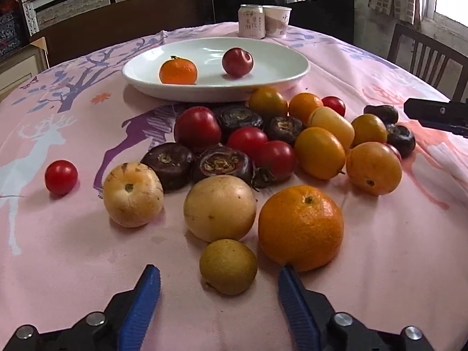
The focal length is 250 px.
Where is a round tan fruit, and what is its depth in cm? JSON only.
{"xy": [132, 188], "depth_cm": 14.7}
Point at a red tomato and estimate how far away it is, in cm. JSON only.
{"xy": [61, 175], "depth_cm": 17.6}
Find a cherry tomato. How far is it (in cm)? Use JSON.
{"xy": [237, 60], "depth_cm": 27.8}
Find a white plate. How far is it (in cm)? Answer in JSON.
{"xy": [280, 68], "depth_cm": 32.8}
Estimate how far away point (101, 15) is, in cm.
86.7
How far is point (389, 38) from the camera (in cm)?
105.4
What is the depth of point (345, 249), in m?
0.135
